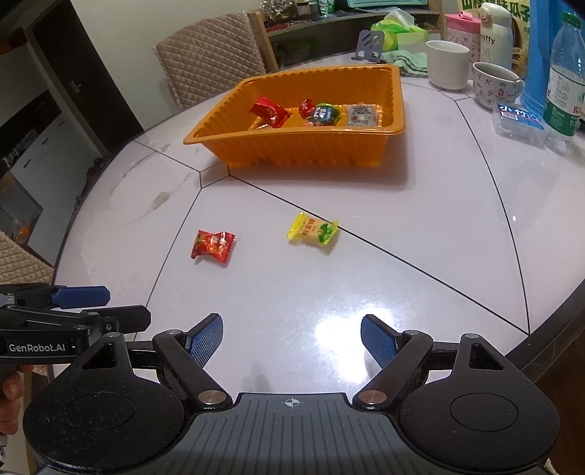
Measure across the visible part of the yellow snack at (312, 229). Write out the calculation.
True span ≈ 2.5 cm
Edge pixels: (310, 241), (315, 217)
Span in pixels = √((315 - 310)² + (241 - 217)²) = 25 px
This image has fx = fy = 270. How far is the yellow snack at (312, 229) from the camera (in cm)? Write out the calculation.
Distance from the camera = focal length × true span / span in pixels = 270 × 2.5 / 25 = 27.0 cm
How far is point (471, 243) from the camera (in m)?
0.221
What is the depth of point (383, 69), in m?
0.337
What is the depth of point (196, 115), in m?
0.549
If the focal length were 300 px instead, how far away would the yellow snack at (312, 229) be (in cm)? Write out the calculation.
Distance from the camera = focal length × true span / span in pixels = 300 × 2.5 / 25 = 30.0 cm
